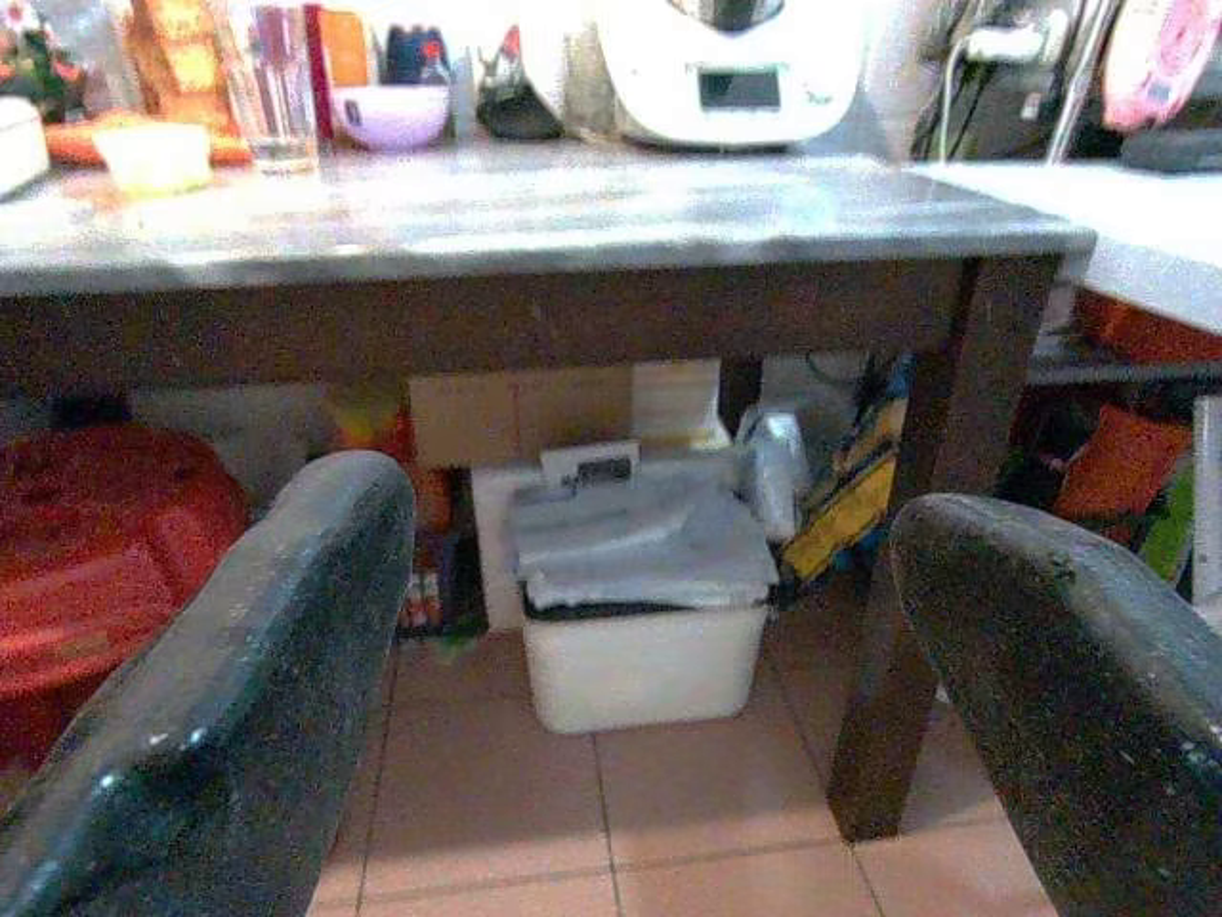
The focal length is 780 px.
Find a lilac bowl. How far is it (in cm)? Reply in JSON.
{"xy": [379, 115], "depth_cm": 85.3}
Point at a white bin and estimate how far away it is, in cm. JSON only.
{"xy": [659, 667], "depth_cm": 98.6}
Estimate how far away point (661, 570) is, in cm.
93.3
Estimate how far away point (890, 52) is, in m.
1.13
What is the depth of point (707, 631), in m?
0.96
